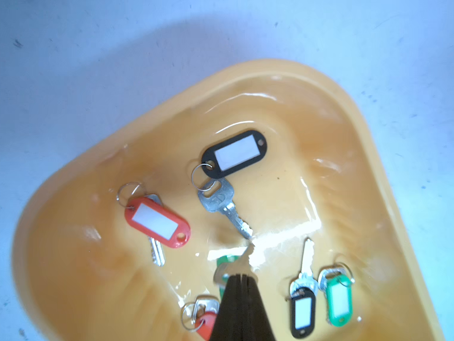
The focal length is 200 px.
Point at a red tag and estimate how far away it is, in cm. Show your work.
Position in the image: (147, 217)
Edges: (127, 205), (188, 239)
Apparent size = √((188 - 127)² + (239 - 205)²) = 70 px
Physical size ≈ 4.9 cm
Depth = focal length · physical size / apparent size = 200 · 4.9 / 70 = 14.0 cm
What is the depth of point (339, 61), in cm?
14.3
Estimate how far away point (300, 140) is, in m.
0.142
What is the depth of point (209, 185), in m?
0.144
